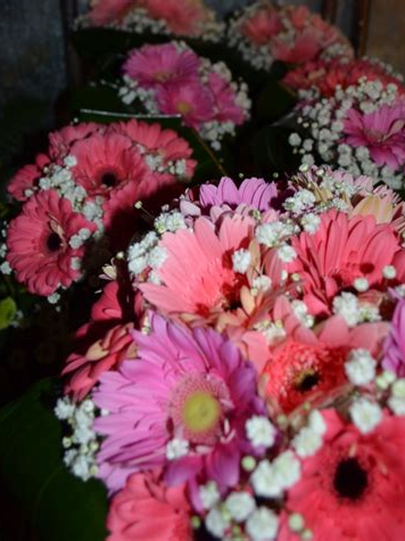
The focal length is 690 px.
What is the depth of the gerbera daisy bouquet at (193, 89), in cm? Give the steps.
Opposite edges: (128, 56), (248, 119)
Physical size: about 22.7 cm
Size in the image = sqrt((248 - 128)^2 + (119 - 56)^2) = 136 px
Depth = focal length * physical size / size in the image = 690 * 22.7 / 136 = 115.2 cm
